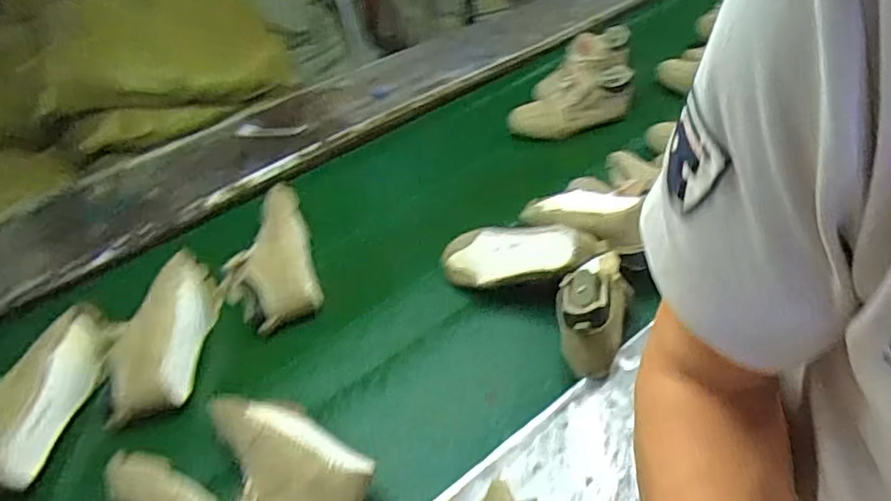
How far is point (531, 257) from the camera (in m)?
1.00
